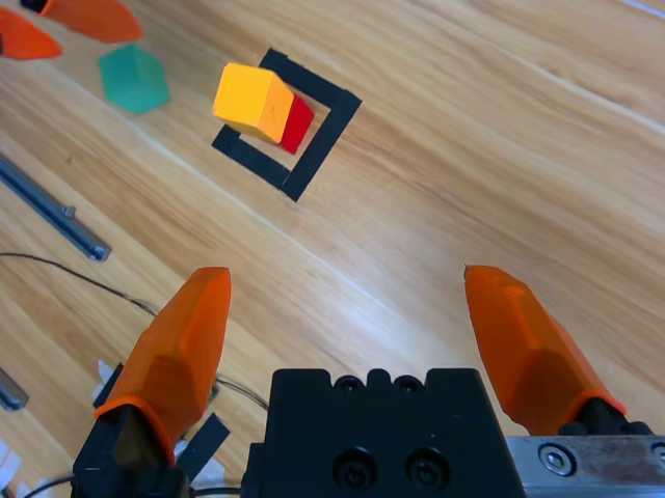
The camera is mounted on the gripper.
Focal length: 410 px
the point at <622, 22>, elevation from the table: 0 mm
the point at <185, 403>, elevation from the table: 243 mm
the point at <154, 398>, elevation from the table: 254 mm
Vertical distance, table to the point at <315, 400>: 259 mm
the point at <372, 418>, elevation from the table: 260 mm
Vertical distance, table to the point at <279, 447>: 268 mm
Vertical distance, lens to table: 332 mm
